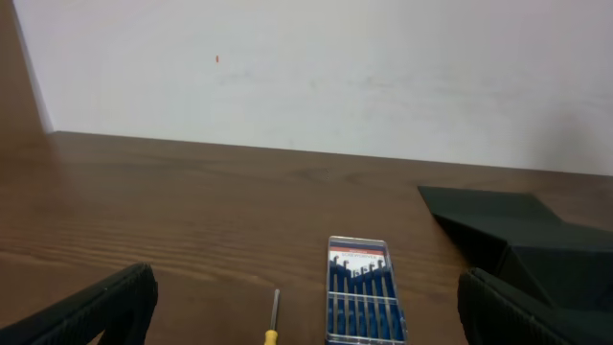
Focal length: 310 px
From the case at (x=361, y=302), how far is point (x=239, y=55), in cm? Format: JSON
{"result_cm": 46.1}

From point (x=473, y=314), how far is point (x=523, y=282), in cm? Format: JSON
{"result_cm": 22.6}

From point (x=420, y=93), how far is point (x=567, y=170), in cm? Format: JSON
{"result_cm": 33.7}

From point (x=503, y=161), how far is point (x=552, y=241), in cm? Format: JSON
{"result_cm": 35.7}

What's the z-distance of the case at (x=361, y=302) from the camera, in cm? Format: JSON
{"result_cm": 29.4}

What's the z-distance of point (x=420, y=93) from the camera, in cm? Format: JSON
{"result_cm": 56.0}

